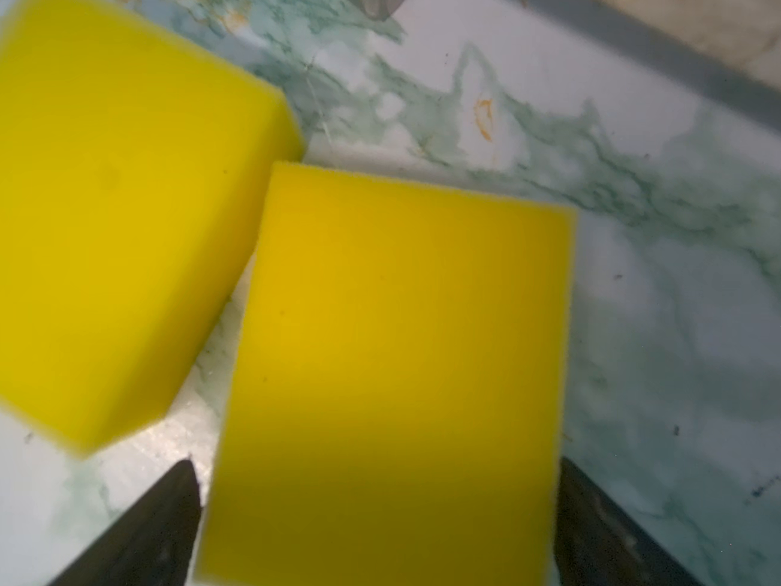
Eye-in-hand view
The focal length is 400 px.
For the fingers to line up with the small yellow sponge seen at (380,507), the hand should shift 0.3 cm right.
The small yellow sponge seen at (380,507) lies at roughly 8.2 cm from the camera.
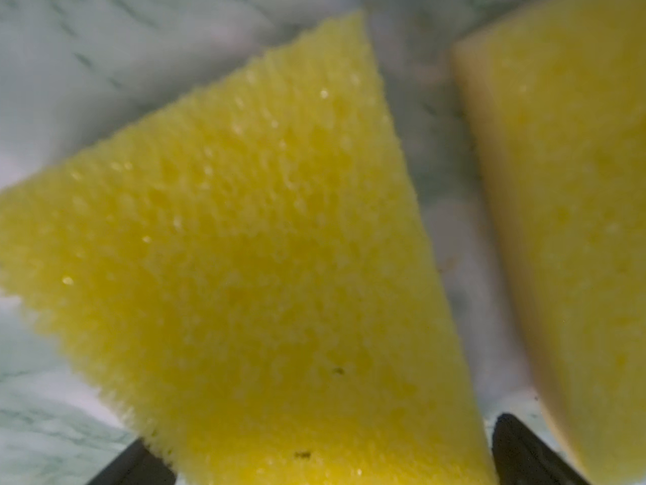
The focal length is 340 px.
For the fingers to line up with the sponge seen at (629,88), the hand should shift 4.4 cm right.
The sponge seen at (629,88) lies at roughly 5.0 cm from the camera.
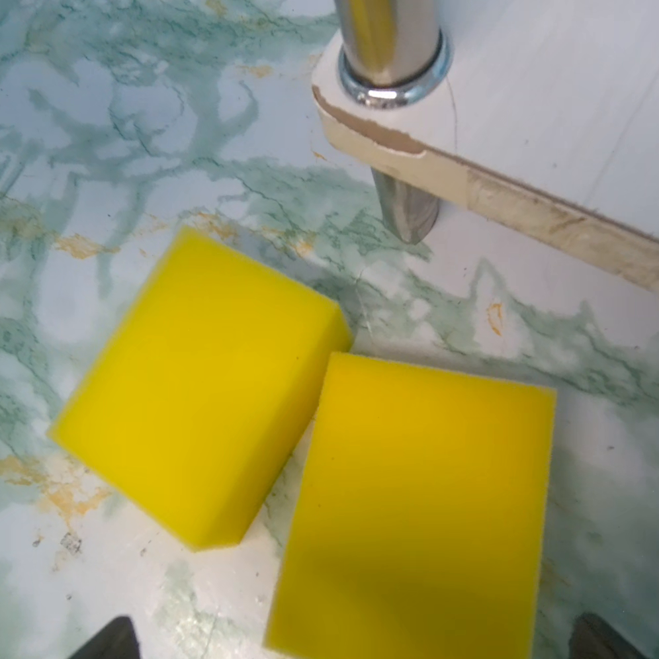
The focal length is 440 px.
For the fingers to line up with the small yellow sponge seen at (187,415), the hand should shift 5.2 cm left.
The chrome leg seen at (407,205) lies at roughly 16.0 cm from the camera.
